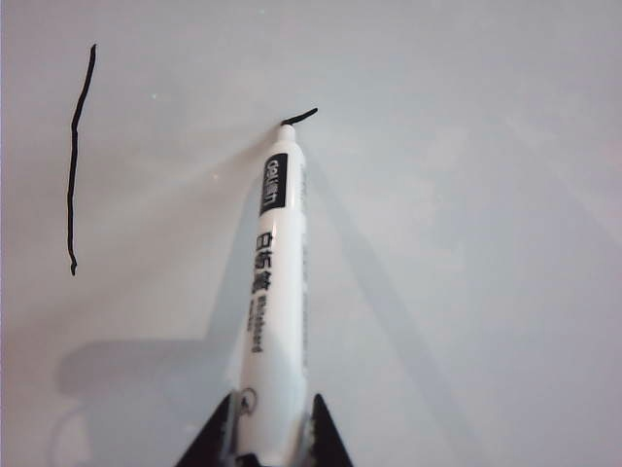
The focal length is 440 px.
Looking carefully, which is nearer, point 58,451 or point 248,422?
point 248,422

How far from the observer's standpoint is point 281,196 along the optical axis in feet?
0.45

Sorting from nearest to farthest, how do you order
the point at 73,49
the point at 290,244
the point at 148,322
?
the point at 290,244 → the point at 73,49 → the point at 148,322

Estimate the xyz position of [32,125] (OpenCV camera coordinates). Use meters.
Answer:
(-0.129, -0.048, 0.201)

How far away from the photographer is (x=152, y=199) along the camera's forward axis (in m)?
0.21

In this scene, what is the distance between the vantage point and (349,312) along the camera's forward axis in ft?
0.72

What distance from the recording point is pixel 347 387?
0.783 ft

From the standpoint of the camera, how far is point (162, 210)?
0.691 feet

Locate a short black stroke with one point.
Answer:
(298, 116)

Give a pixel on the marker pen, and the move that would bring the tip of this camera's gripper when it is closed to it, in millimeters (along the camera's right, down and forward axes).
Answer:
(269, 293), offset (-3, -22, 14)

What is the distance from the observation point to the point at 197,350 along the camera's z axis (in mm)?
246

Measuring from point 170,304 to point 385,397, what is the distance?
0.12 meters

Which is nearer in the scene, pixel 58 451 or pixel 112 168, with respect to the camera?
pixel 112 168

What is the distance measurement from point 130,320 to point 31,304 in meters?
0.06

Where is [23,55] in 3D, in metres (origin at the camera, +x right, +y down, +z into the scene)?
(-0.124, -0.074, 0.186)

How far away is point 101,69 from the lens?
18.6 cm

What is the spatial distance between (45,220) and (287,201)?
0.506 ft

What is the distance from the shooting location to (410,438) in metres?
0.24

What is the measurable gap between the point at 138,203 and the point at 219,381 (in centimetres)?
11.1
